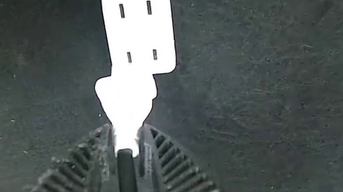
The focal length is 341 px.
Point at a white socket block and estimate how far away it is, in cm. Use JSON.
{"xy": [136, 7], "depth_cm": 14.2}
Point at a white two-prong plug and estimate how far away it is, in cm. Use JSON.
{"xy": [127, 101], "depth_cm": 13.8}
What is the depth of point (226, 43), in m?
0.174
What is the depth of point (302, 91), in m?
0.186
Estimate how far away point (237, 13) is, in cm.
16.6
